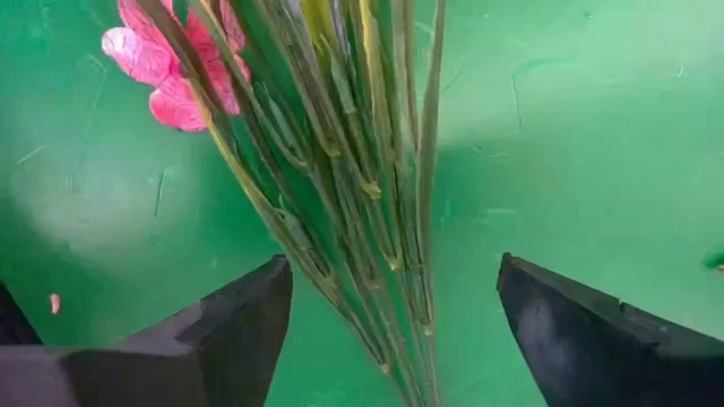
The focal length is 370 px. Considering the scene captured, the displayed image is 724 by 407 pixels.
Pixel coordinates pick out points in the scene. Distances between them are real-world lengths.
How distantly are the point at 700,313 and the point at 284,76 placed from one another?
201 millimetres

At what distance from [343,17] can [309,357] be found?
0.388ft

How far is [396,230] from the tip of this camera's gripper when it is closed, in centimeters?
2.0

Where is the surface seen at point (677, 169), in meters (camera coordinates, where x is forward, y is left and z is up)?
(0.139, -0.120, 0.015)

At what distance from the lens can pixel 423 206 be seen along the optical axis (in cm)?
12.9

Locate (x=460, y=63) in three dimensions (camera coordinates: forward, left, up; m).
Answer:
(0.117, -0.031, 0.046)

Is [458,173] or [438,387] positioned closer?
[458,173]

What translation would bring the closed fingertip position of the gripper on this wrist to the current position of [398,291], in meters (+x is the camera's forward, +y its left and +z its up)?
(0.025, -0.002, -0.012)

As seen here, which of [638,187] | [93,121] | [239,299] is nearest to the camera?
[239,299]

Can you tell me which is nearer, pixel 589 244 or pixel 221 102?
pixel 221 102

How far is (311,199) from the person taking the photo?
121 mm

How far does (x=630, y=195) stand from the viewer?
0.458 ft

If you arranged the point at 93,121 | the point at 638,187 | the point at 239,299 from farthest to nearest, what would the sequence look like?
the point at 638,187, the point at 93,121, the point at 239,299

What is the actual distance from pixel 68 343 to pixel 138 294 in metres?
0.03

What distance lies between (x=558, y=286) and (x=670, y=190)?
9.9cm

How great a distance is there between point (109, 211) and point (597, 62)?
0.17 m

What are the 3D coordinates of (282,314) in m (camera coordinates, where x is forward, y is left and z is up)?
(0.095, 0.022, -0.028)

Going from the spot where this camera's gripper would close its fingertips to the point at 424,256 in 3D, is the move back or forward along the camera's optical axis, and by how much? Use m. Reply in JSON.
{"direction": "forward", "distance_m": 0.024}

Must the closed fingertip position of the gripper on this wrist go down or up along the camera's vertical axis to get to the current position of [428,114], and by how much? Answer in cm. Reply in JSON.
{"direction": "up", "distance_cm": 4.9}

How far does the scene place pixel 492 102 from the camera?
12.2cm

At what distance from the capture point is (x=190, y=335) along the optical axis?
0.200 ft

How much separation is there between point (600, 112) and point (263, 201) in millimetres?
121

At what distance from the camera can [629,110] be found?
0.13 m

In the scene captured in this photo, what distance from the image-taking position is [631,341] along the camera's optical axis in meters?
0.06

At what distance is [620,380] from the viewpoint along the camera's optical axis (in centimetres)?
6.3

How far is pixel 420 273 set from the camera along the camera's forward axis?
0.442 ft

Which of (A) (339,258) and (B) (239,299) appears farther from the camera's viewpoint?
(A) (339,258)
